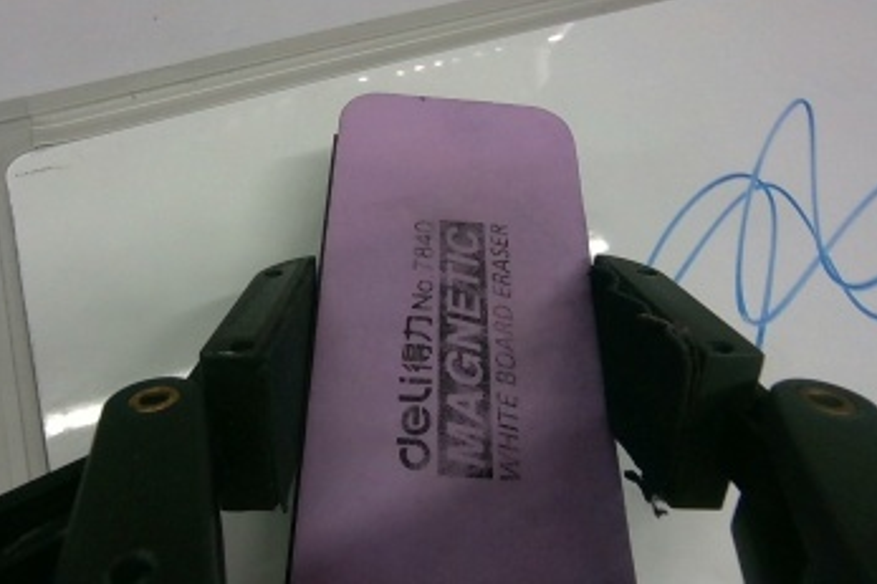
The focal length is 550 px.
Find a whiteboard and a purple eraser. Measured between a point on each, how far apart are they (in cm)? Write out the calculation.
Whiteboard: pixel (165, 206), depth ≈ 13.4 cm
Purple eraser: pixel (458, 491), depth ≈ 7.5 cm
Difference in the image plane ≈ 8.1 cm
Depth difference = 13.4 - 7.5 = 5.9 cm
Total distance = √(difference in the image plane² + depth difference²) = √(8.1² + 5.9²) = 10.0 cm
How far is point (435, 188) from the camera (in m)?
0.10
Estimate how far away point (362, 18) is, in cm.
18.1
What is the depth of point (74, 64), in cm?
16.4
